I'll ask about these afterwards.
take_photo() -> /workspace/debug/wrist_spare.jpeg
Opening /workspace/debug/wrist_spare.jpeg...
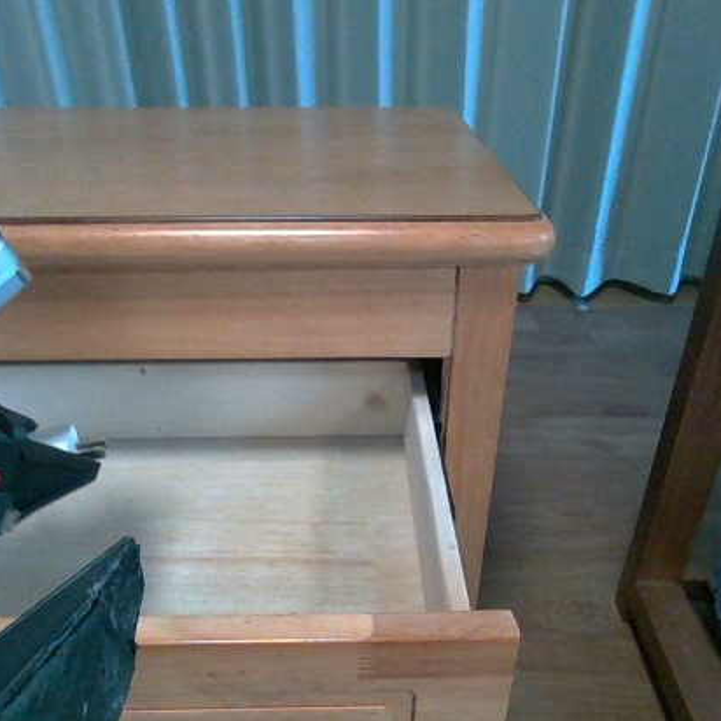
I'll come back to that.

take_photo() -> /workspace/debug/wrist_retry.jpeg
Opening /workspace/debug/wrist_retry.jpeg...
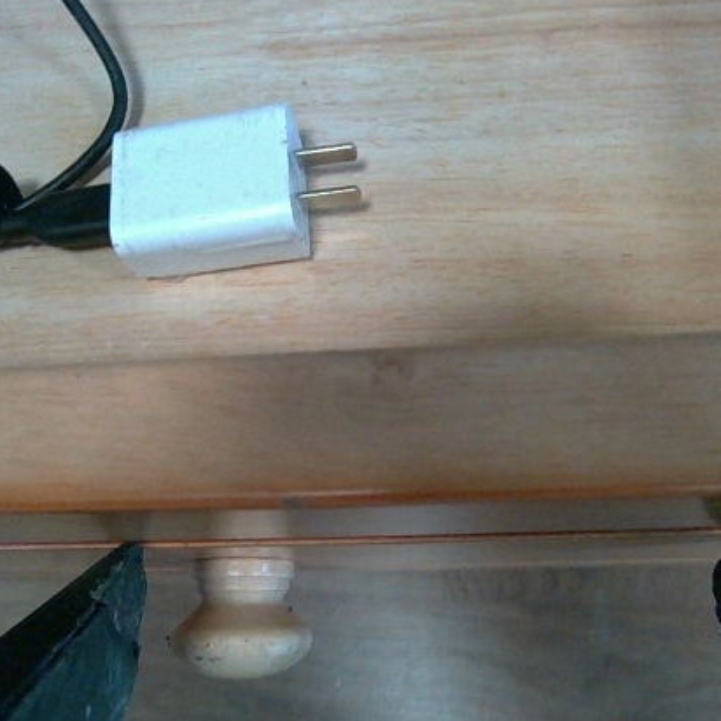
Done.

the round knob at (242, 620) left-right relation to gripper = Left
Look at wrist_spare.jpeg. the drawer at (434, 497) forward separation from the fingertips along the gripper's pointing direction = 228 millimetres
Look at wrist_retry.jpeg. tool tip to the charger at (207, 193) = 88 millimetres
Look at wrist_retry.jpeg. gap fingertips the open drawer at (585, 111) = 128 millimetres
